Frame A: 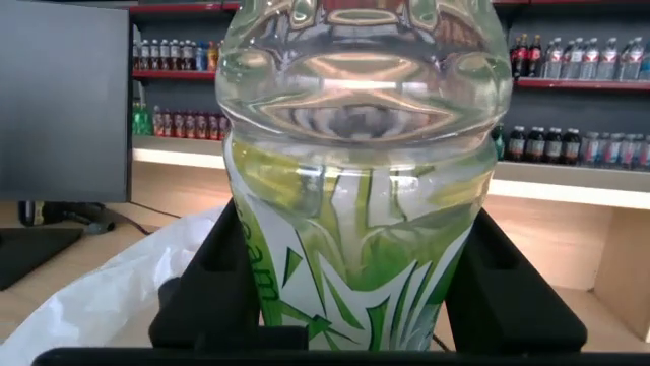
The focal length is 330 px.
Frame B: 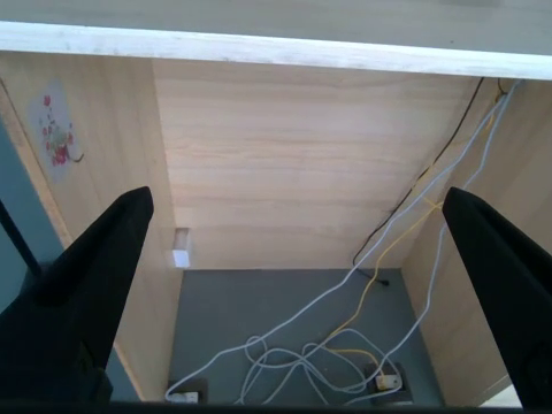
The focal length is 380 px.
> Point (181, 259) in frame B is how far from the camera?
1.056 m
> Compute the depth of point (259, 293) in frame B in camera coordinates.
1.197 m
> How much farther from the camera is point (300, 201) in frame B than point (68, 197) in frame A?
0.569 m
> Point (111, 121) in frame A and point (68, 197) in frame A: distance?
0.129 m
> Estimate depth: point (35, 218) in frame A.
0.618 m
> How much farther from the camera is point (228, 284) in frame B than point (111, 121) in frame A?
0.716 m
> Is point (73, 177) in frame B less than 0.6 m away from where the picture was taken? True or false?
True
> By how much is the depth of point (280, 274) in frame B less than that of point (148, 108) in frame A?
0.746 m
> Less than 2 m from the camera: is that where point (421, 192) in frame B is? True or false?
True
